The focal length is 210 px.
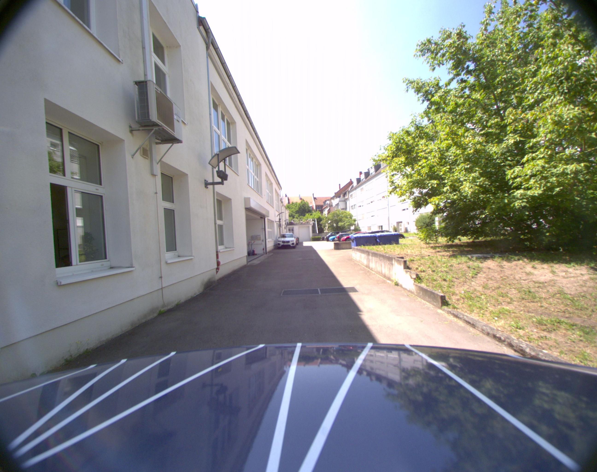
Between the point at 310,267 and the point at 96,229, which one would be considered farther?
the point at 310,267

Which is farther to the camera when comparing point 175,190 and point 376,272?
point 376,272

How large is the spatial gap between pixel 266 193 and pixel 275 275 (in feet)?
43.5

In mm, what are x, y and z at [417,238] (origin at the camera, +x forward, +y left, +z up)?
(10655, -5998, 0)

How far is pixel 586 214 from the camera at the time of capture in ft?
13.7

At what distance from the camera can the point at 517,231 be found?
596 centimetres

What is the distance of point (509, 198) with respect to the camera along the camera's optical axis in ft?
18.6

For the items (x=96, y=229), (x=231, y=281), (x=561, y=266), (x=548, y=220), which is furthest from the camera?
(x=231, y=281)

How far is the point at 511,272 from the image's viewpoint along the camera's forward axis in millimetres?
4466

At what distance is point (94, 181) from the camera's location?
3.60 meters

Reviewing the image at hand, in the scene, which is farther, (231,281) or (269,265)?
(269,265)

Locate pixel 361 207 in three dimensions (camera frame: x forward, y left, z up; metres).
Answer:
(50.45, -14.93, 7.33)

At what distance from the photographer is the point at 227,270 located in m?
8.90

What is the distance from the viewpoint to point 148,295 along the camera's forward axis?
415 centimetres

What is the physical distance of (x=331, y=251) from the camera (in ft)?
56.5

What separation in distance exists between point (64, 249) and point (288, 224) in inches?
1762

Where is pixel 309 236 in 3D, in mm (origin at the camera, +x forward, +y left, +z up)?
(48308, -2227, 357)

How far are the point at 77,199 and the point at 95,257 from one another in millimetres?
998

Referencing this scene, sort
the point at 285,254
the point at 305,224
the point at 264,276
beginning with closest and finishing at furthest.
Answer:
the point at 264,276 → the point at 285,254 → the point at 305,224

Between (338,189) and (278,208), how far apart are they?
46.9 metres

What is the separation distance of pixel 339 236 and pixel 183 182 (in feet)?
102

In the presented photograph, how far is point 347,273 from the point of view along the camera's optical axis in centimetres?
832

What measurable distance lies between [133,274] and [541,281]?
761 cm
